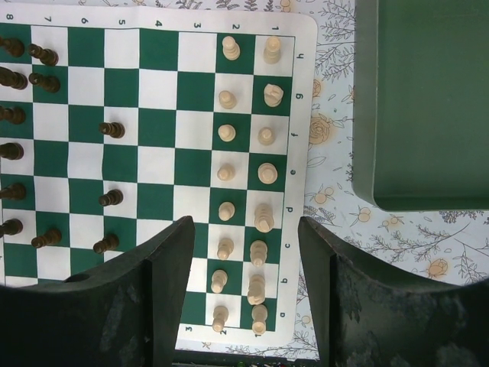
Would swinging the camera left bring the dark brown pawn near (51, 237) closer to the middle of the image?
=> yes
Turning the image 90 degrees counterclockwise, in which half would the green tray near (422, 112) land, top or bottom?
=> top
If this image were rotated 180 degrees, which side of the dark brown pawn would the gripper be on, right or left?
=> left
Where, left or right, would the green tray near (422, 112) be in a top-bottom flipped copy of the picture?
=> right
